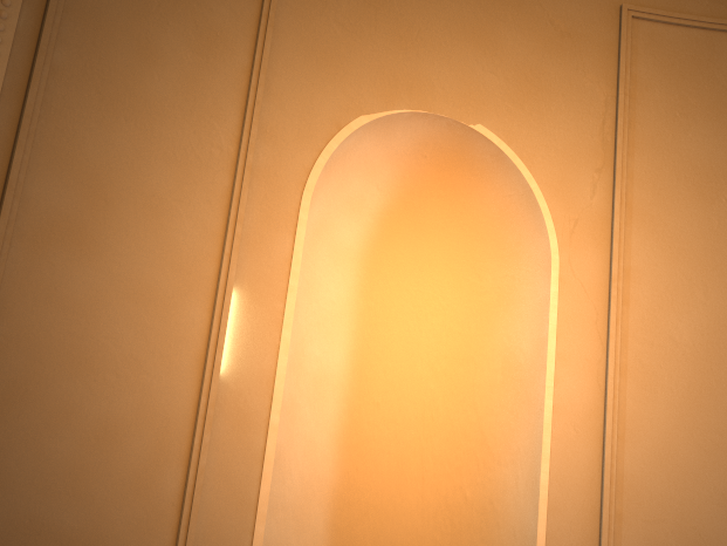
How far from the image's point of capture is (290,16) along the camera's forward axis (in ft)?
11.6

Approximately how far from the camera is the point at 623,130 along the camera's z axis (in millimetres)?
3841

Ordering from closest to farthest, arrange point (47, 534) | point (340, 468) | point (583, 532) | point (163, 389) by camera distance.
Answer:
point (47, 534) < point (163, 389) < point (583, 532) < point (340, 468)

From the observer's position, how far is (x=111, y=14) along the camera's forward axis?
10.4ft

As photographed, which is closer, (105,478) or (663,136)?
(105,478)

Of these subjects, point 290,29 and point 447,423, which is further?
point 447,423

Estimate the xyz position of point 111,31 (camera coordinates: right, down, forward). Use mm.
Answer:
(-739, -712, 3162)

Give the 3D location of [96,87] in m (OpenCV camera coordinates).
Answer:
(-0.77, -0.53, 3.09)

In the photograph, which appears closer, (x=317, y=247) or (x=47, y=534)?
(x=47, y=534)

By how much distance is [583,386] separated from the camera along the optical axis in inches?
139

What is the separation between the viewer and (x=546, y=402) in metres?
3.48

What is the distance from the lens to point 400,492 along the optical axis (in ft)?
12.2

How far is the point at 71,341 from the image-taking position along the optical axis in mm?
2892

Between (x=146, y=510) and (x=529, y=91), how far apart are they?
202 centimetres

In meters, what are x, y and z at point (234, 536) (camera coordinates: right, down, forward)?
(-0.37, 0.76, 3.02)

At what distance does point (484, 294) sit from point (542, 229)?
1.17 feet

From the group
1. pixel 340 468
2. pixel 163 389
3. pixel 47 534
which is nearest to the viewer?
pixel 47 534

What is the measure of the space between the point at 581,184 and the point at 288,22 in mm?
1184

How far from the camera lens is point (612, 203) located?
148 inches

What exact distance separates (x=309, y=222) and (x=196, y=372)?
2.67ft

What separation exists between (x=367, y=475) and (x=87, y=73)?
5.42 ft

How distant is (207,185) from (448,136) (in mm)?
998

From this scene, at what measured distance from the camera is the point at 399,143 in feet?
12.5
